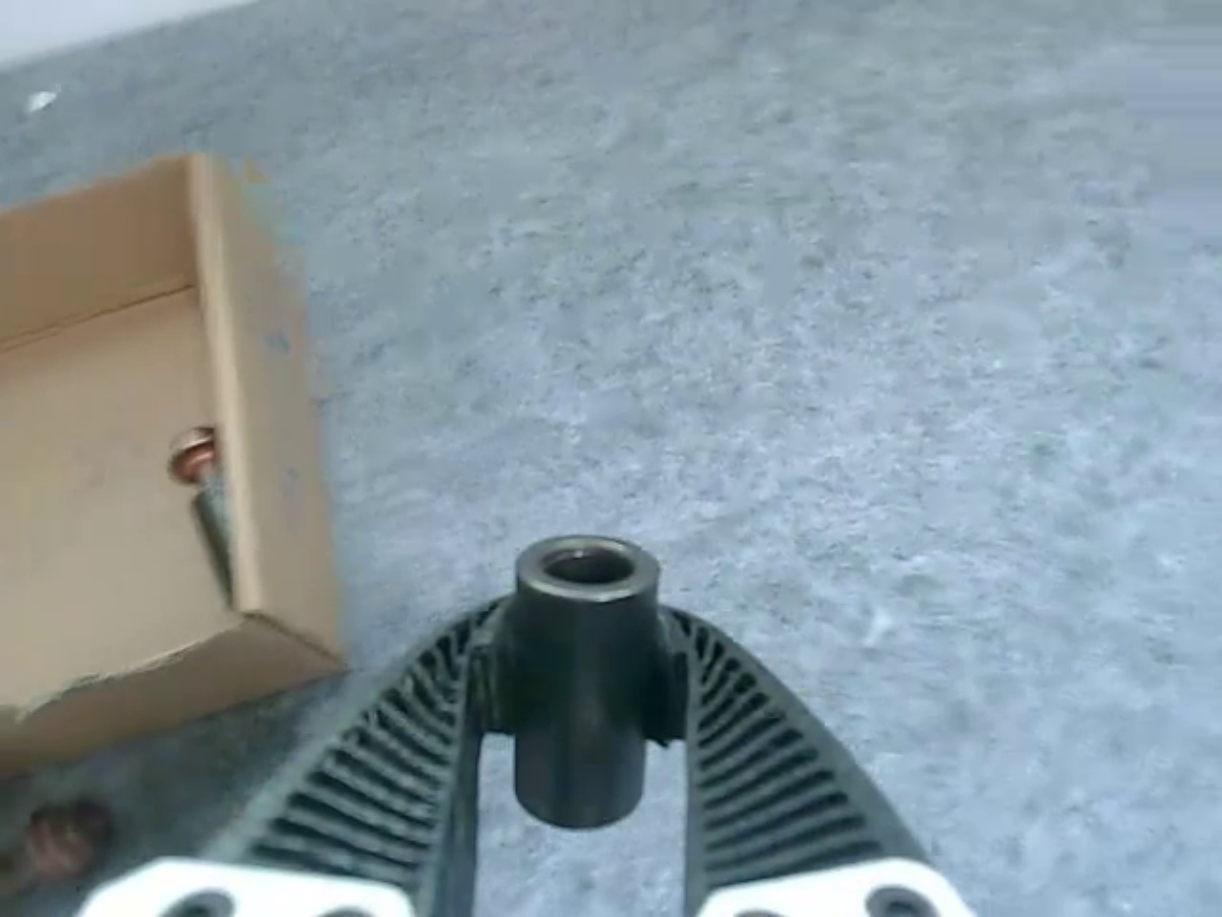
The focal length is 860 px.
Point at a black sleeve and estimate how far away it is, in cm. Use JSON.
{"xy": [577, 755], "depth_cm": 11.1}
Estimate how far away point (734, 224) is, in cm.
28.5
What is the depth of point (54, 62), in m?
0.38
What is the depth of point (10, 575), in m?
0.26
